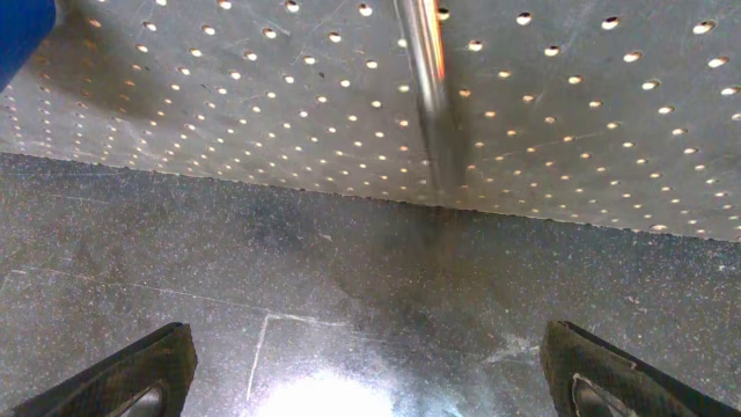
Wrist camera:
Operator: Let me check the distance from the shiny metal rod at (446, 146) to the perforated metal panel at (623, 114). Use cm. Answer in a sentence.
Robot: The distance separating the shiny metal rod at (446, 146) and the perforated metal panel at (623, 114) is roughly 8.0 centimetres.
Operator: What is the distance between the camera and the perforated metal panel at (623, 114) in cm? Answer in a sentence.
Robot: The perforated metal panel at (623, 114) is at a depth of 15.6 centimetres.
